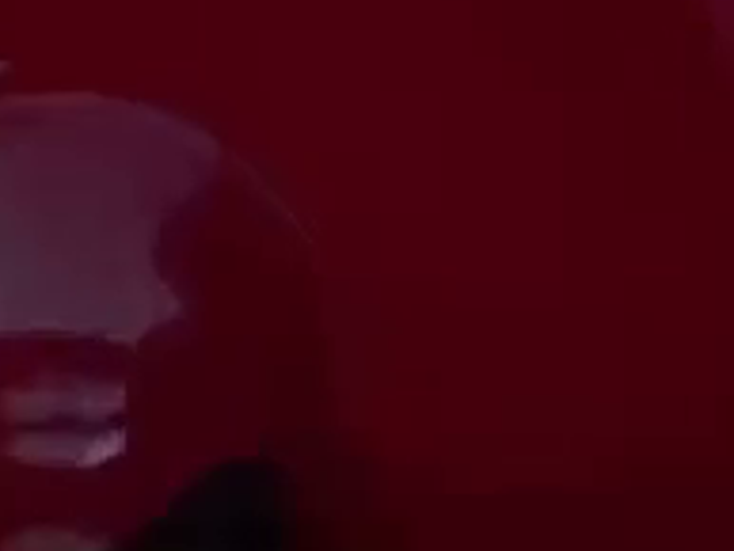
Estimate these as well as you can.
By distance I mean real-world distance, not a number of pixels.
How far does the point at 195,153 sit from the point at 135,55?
1.0 centimeters
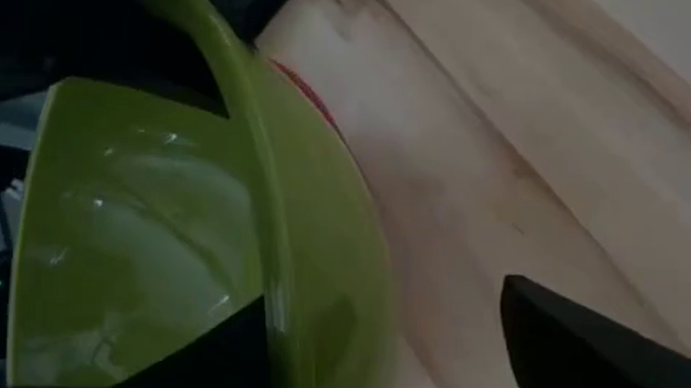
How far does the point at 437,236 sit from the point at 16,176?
37.3 centimeters
